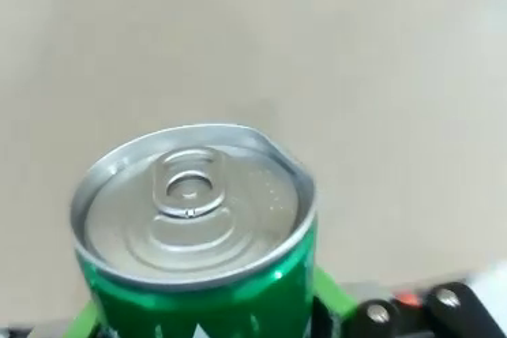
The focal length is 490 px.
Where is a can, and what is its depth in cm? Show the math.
Position in the image: (192, 218)
Endpoints: (94, 298), (313, 267)
Apparent span = sqrt((313 - 94)^2 + (298 - 267)^2) = 221 px
Actual span ≈ 5.0 cm
Distance = focal length * actual span / apparent span = 490 * 5.0 / 221 = 11.1 cm
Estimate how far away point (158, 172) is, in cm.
12.0
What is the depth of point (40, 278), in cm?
26.7
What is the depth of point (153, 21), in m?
0.223
